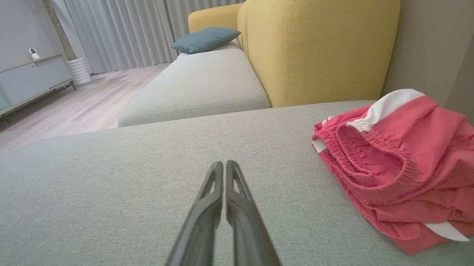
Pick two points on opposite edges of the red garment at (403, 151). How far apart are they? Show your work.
True span ≈ 17.0 cm
Opposite edges: (382, 98), (441, 243)
Span in the image = √((441 − 382)² + (243 − 98)²) = 157 px
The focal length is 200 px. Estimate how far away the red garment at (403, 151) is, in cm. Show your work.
Depth = focal length × true span ÷ span in the image = 200 × 17.0 ÷ 157 = 21.7 cm
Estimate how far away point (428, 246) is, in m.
0.19
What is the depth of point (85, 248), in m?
0.24
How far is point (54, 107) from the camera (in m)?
2.29
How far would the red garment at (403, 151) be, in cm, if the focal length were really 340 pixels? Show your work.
Depth = focal length × true span ÷ span in the image = 340 × 17.0 ÷ 157 = 36.8 cm
